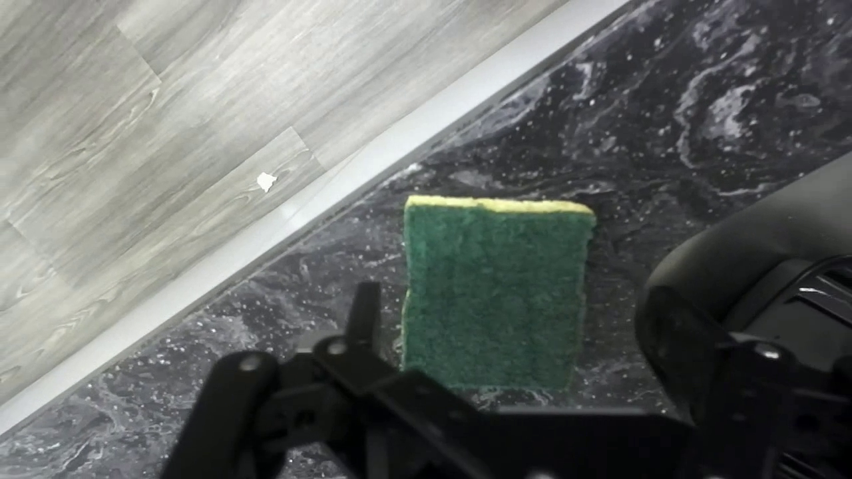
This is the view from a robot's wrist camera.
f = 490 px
direct distance the counter at (725, 126)–the sponge at (496, 293): 0.103 metres
the sponge at (496, 293) width, estimated: 0.067 metres
the counter at (725, 126) camera distance: 0.178 metres
